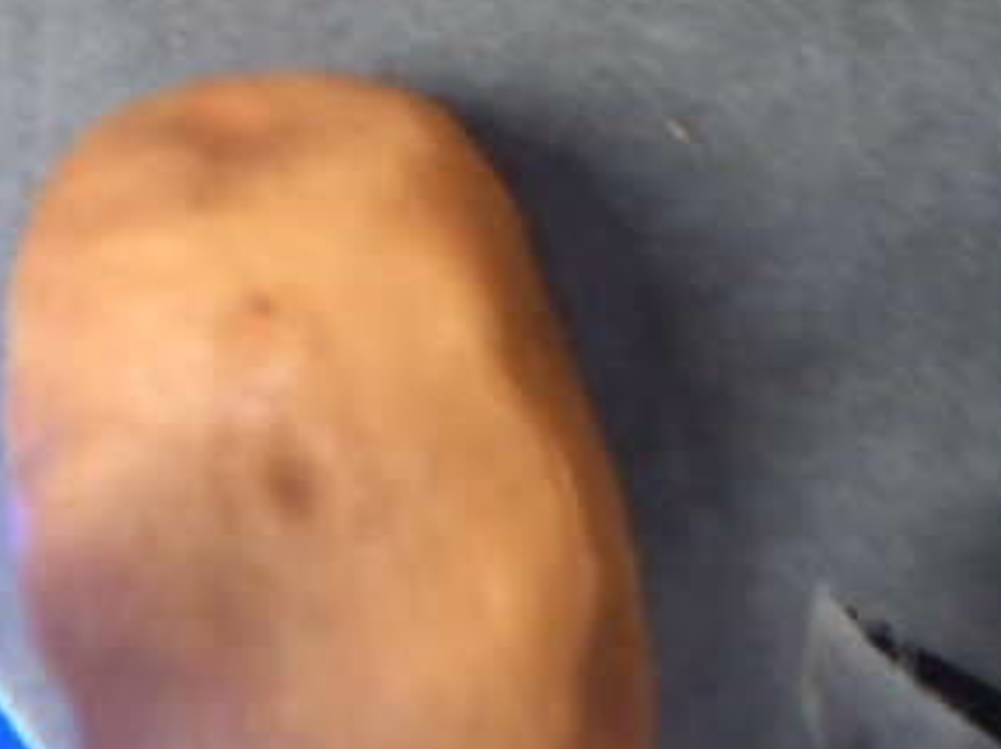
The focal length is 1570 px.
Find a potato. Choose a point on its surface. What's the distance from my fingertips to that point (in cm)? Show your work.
Where the fingertips would meet: pixel (309, 713), depth ≈ 12.3 cm
Potato: pixel (334, 593), depth ≈ 13.7 cm
Forward = object depth - fingertip depth = 13.7 - 12.3 = 1.4 cm
Right of the fingertips ≈ 0.2 cm
Down from the fingertips ≈ -0.7 cm
Distance = sqrt(forward^2 + right^2 + down^2) = sqrt(1.4^2 + 0.2^2 + (-0.7)^2) = 1.6 cm
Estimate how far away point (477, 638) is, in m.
0.136
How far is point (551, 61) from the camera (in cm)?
18.5
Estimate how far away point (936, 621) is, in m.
0.176
